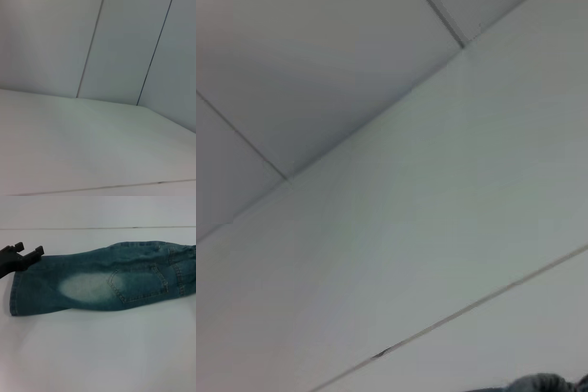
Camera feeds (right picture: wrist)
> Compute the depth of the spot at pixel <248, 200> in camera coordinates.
Around 105.7 centimetres.
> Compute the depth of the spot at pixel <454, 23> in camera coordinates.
Around 86.4 centimetres.
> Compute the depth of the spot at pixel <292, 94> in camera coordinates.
Around 94.2 centimetres.
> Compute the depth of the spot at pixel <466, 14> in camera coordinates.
Around 85.6 centimetres.
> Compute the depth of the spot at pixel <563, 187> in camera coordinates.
Around 42.4 centimetres.
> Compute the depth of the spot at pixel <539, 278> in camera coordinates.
Around 36.4 centimetres.
